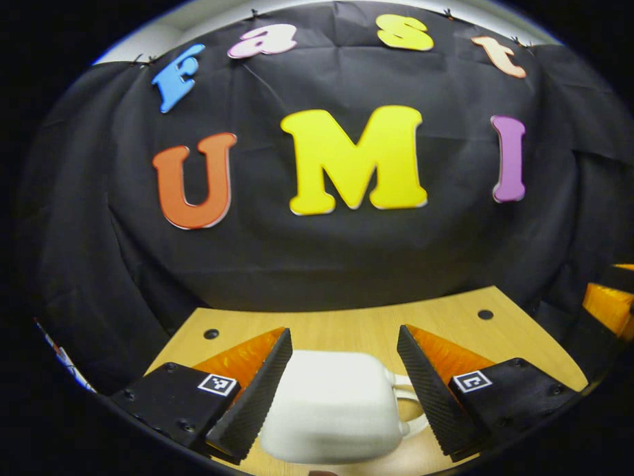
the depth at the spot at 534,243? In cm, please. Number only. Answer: 44.2
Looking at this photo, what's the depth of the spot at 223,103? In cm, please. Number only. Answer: 44.1
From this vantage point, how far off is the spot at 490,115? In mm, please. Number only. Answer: 357
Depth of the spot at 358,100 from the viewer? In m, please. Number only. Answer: 0.409
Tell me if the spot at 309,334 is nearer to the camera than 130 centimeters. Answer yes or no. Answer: yes
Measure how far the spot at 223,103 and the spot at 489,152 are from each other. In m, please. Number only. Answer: 0.732
